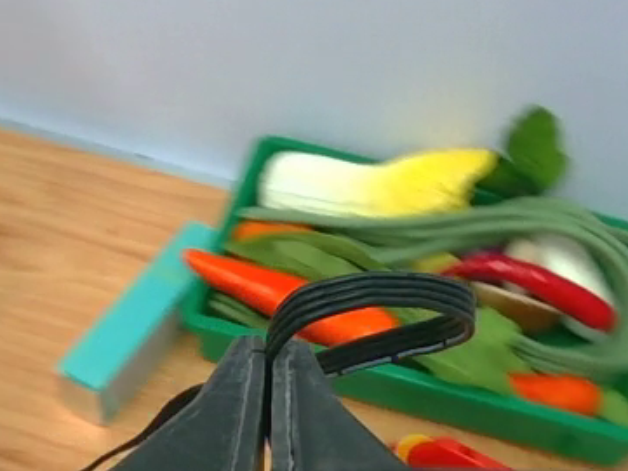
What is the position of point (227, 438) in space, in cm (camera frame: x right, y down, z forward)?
(-1.1, 2.5, 9.1)

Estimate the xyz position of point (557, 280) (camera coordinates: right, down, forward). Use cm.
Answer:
(19.9, 3.8, 62.7)

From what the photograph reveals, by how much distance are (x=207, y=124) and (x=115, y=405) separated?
12.40 inches

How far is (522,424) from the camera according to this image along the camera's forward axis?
561mm

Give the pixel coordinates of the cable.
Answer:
(454, 311)

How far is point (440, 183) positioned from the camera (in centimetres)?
64.1

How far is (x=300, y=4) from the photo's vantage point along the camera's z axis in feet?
2.127

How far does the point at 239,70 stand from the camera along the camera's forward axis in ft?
2.306

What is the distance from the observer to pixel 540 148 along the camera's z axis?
25.86 inches

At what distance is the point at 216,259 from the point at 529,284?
0.848 feet

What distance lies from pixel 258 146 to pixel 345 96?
9.5 centimetres

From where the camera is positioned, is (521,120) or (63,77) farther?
(63,77)

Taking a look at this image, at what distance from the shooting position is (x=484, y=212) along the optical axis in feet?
2.090

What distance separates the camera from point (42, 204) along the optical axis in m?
0.706

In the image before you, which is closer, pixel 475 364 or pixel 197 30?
pixel 475 364

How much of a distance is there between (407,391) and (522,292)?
147mm

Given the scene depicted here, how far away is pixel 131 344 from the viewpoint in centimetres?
54.5

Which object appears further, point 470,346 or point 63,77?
point 63,77
